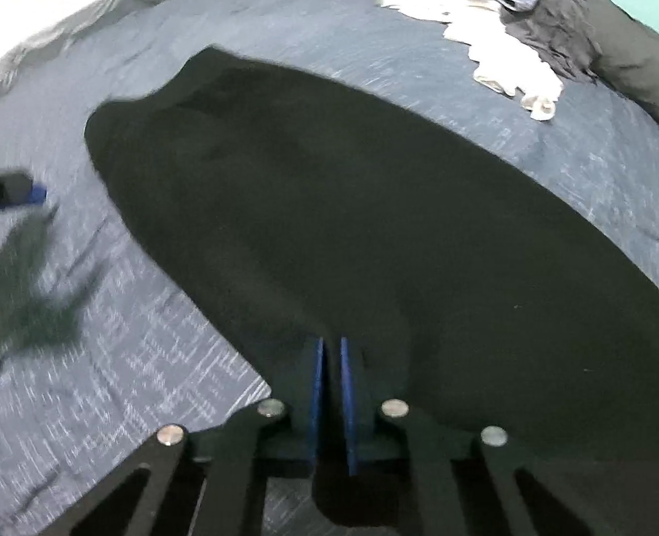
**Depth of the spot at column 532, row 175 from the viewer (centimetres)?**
I'd say 22.8 centimetres.

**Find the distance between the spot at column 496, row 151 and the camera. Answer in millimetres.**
Roughly 240 millimetres.

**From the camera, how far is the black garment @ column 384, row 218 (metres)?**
About 0.163 metres from the camera.

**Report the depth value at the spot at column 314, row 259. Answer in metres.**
Somewhere near 0.152 metres.

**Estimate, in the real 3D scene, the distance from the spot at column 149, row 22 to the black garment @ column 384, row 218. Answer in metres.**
0.743 metres

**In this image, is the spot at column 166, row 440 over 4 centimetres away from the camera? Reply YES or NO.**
YES

